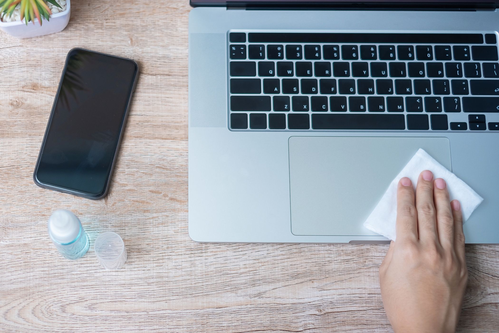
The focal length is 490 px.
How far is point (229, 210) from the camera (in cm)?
48.6
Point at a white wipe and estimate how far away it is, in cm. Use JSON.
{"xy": [412, 173], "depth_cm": 50.1}
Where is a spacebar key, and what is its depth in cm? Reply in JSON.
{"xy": [357, 122], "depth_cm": 50.5}
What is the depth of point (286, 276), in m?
0.494
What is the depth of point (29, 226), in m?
0.497
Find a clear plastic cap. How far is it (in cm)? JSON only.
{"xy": [110, 250], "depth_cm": 48.3}
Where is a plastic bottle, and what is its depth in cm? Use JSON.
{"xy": [68, 234], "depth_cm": 44.0}
